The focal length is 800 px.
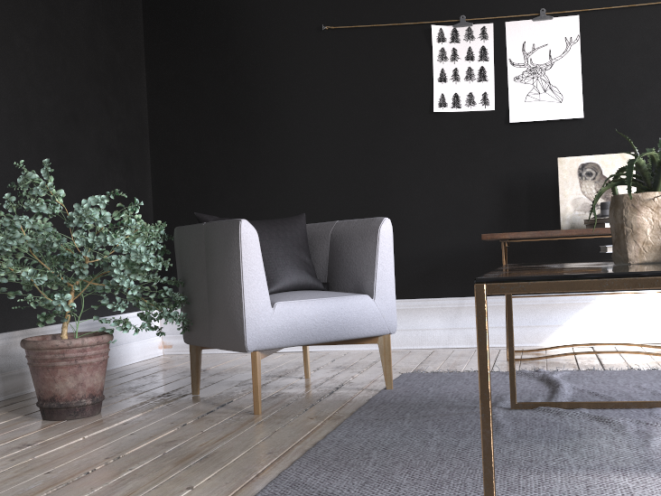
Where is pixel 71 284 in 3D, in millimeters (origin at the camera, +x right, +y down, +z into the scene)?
(-1156, 163, 3650)

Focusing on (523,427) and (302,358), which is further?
(302,358)

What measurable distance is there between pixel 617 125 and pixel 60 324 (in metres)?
3.52

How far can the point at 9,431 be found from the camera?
10.5 ft

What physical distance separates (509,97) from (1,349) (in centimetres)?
330

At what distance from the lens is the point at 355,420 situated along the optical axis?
9.84ft

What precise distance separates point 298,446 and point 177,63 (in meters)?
3.71

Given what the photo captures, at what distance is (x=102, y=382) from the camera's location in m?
3.48

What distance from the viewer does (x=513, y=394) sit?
303 cm

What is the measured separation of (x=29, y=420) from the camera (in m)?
3.43

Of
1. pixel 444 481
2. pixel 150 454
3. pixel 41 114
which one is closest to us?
pixel 444 481

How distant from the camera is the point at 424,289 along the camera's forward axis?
17.1 ft

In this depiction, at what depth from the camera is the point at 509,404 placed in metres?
3.13

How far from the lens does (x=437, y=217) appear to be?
17.1 feet

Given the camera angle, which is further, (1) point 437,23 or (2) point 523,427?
(1) point 437,23

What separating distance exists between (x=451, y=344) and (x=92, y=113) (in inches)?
105

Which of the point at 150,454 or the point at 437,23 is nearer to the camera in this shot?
the point at 150,454

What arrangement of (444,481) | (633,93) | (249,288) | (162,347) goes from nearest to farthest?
(444,481)
(249,288)
(633,93)
(162,347)

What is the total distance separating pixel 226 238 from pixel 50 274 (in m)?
1.12

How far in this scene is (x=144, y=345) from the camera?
5420 millimetres

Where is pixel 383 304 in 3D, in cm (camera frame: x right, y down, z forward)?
(24, 26, 363)

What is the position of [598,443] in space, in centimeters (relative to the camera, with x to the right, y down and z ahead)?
(83, 61, 244)

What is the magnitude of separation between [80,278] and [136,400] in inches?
24.9
